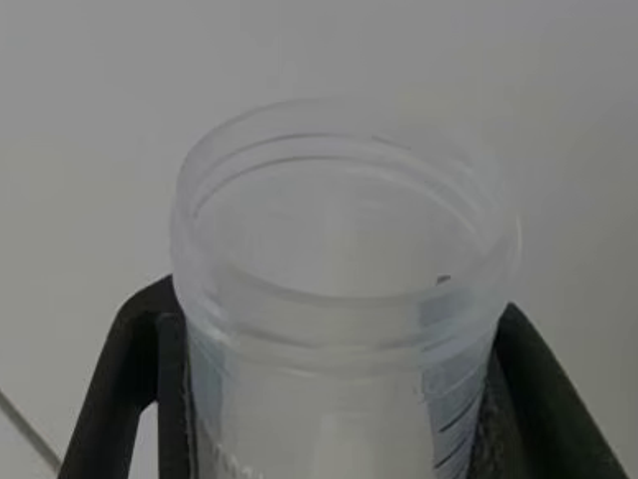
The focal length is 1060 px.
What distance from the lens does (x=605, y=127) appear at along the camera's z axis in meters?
0.34

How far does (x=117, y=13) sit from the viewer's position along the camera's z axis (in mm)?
278

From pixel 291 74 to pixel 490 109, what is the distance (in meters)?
0.06

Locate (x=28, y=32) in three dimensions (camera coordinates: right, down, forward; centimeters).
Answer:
(-7.5, -5.3, 27.3)

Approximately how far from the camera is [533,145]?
0.33m

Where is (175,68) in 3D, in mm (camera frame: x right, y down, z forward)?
(-39, -45, 287)

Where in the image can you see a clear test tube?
(341, 417)

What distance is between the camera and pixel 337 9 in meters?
0.30

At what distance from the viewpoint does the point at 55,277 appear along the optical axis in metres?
0.30

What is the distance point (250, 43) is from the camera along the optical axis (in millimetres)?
291

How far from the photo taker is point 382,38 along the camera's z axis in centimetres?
30.5

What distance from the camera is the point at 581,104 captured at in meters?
0.33
